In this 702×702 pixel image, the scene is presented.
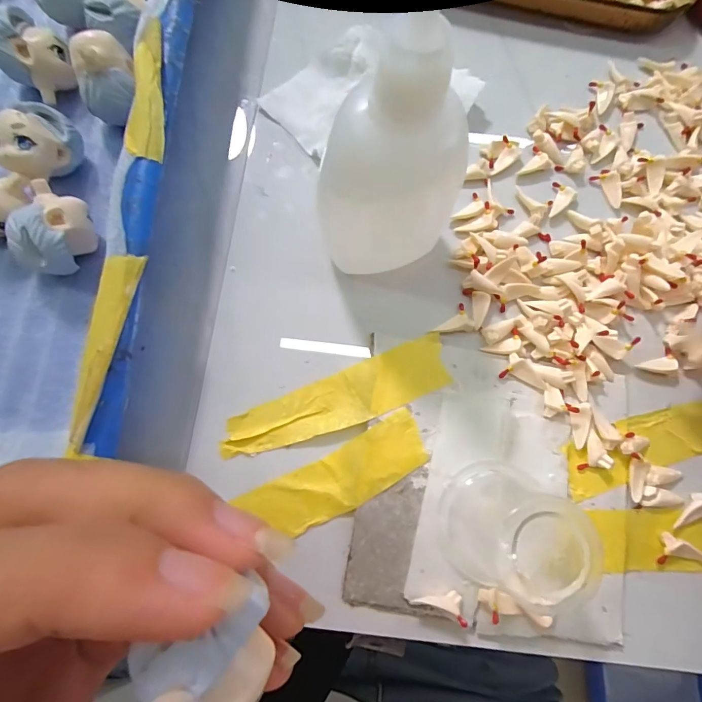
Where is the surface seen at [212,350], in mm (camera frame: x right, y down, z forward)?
(-51, 0, 145)

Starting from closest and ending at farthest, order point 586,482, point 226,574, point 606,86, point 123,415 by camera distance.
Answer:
point 226,574
point 123,415
point 586,482
point 606,86

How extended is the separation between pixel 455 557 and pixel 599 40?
0.229 metres

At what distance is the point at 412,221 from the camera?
12.6 cm

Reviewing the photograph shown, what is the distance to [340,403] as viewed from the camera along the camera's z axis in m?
0.141

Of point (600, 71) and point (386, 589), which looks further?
point (600, 71)

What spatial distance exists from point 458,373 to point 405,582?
2.83 inches

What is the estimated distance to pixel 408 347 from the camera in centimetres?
14.4

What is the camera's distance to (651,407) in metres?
0.146

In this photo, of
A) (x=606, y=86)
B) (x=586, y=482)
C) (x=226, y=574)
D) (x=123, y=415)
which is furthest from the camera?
(x=606, y=86)

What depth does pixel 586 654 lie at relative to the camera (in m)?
0.129

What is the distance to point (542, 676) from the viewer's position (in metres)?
0.295

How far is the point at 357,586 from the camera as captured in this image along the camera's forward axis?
0.129 meters

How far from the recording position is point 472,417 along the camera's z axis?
139 millimetres

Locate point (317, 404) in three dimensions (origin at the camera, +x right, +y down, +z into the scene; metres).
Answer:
(-0.012, 0.019, 0.142)

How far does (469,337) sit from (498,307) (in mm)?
17

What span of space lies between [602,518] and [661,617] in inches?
1.43

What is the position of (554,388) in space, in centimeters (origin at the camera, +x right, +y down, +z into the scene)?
(7.3, 1.3, 14.2)

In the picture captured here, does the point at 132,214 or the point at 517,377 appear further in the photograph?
the point at 517,377

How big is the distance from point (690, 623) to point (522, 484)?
0.238 ft

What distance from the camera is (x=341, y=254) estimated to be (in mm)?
137

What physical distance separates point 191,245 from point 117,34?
78 mm
